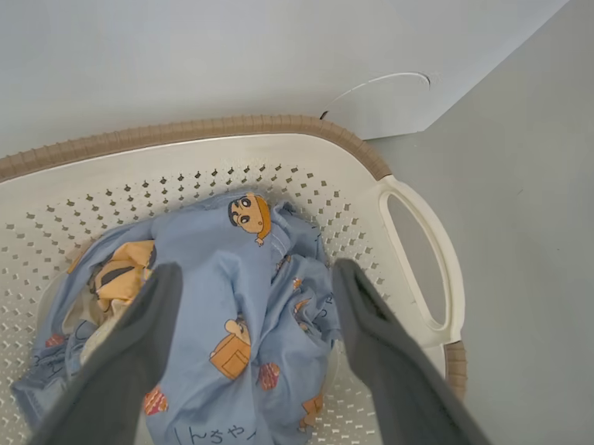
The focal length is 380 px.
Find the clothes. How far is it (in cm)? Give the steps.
Location: (238, 338)
Edges: (152, 438), (239, 192)
Span in the image = √((239 − 152)² + (438 − 192)²) = 261 px
Real span ≈ 16.8 cm
Depth = focal length × real span ÷ span in the image = 380 × 16.8 ÷ 261 = 24.5 cm
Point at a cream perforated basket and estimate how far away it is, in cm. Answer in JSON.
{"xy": [6, 189], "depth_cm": 20.1}
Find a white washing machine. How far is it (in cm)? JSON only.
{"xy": [83, 50], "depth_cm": 17.9}
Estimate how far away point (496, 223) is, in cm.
43.6
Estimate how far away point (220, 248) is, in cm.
24.7
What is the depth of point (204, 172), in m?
0.266
